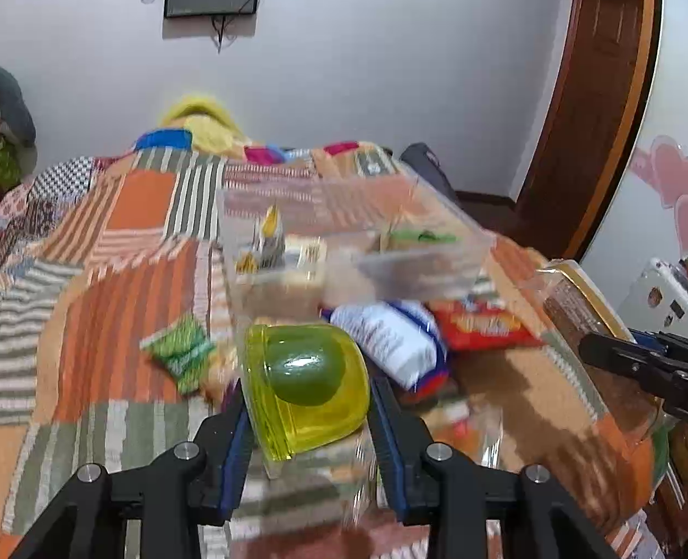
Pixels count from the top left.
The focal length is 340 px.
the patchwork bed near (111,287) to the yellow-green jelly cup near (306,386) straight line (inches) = 13.0
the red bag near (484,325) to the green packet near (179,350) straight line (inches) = 9.8
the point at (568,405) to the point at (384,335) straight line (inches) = 7.7
